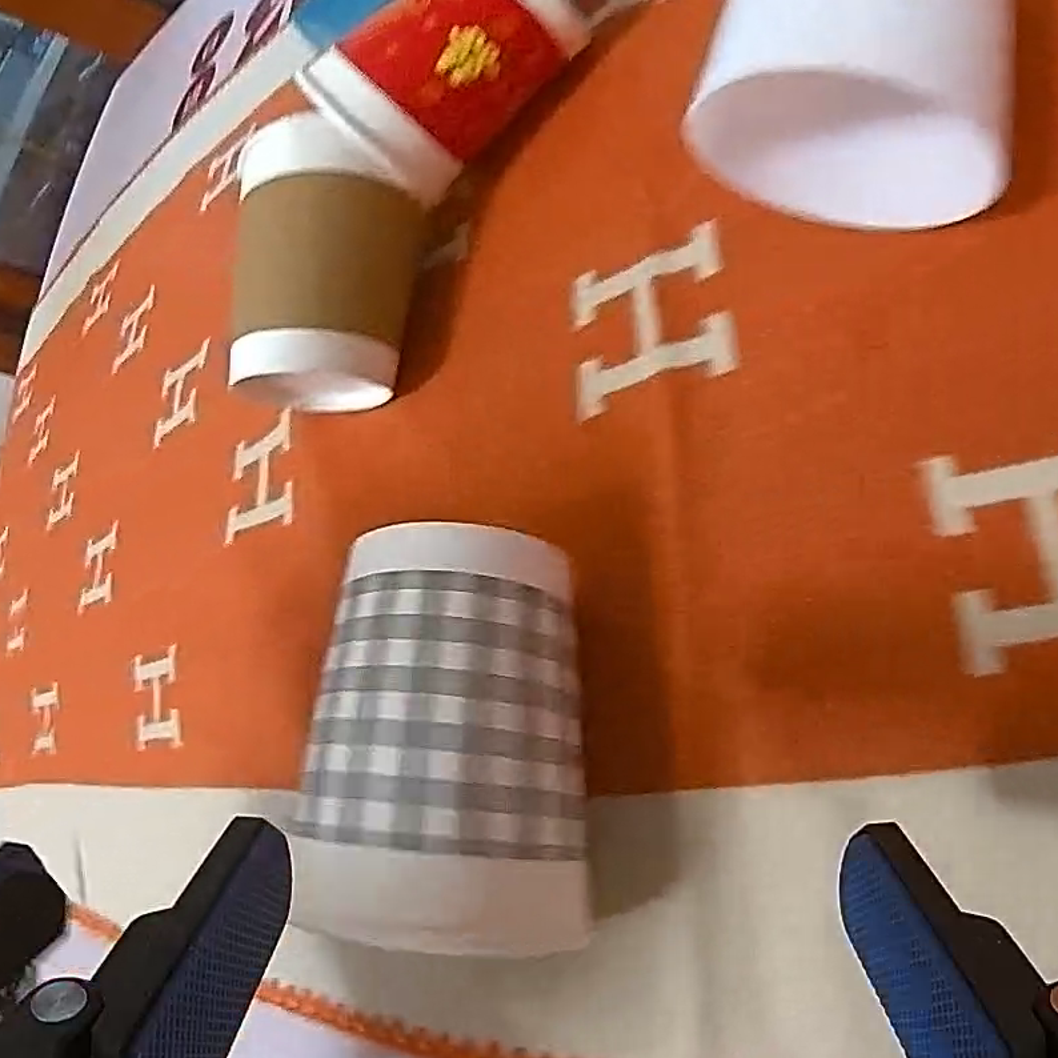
Input: If someone at the camera is told to take the leftmost of the two, which do they pick, the grey-and-white checked paper cup at (441, 801) or the white cup at (856, 91)?
Output: the grey-and-white checked paper cup
Input: If the white cup at (856, 91) is tapped gently on its right side as the camera sees it, so it shifts a bit, are the grey-and-white checked paper cup at (441, 801) and the white cup at (856, 91) closer together or further apart afterwards?
Output: closer together
Input: If this photo were turned upside down, which would then appear lower in it: the grey-and-white checked paper cup at (441, 801) or the white cup at (856, 91)?
Output: the white cup
